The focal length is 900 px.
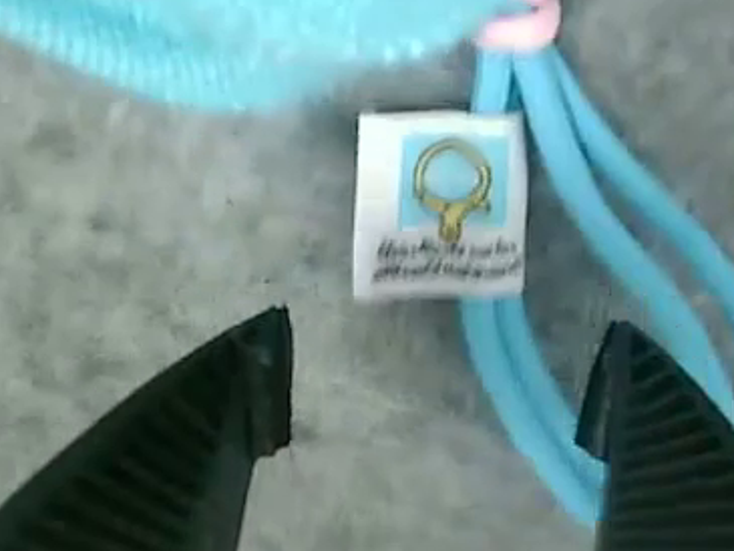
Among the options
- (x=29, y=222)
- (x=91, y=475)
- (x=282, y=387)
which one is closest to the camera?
(x=91, y=475)

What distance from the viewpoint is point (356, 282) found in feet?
0.507

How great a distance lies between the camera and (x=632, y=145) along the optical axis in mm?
153

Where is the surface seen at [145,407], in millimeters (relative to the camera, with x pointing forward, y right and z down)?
(109, -26, 15)

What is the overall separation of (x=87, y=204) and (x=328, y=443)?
60mm

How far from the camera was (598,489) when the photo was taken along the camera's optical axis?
164mm

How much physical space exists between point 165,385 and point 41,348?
54 mm

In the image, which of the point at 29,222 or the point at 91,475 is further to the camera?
the point at 29,222

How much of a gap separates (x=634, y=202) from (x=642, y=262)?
0.010 metres

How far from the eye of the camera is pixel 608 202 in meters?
0.155

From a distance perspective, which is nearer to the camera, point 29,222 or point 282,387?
point 282,387

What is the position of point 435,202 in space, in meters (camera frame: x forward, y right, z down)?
(0.151, 0.011, -0.012)

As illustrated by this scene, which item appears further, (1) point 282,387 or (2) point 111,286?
(2) point 111,286

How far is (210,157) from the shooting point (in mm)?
148

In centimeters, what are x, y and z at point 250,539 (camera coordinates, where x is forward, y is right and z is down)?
(17.2, -2.1, 4.8)

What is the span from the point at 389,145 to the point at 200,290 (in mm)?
41

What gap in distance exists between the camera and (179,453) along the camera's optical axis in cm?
10.4

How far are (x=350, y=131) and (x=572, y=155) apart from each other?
1.45 inches

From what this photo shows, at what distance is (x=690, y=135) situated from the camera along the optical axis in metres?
0.153

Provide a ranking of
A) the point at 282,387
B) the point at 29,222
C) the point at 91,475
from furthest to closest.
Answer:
the point at 29,222
the point at 282,387
the point at 91,475

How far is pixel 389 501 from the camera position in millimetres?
172

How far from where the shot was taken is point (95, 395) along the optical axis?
16.1cm

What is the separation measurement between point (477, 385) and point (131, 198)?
0.226 ft
